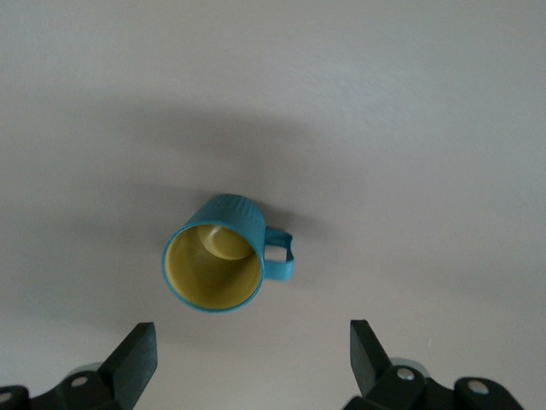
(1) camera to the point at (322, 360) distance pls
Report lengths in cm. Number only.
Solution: 39.5
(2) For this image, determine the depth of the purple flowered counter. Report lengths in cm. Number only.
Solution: no purple flowered counter in this image
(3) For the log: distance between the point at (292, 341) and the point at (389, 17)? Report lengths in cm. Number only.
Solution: 35.1
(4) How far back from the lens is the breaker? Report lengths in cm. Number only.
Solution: breaker not visible
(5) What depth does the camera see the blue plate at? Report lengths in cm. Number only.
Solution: not in frame
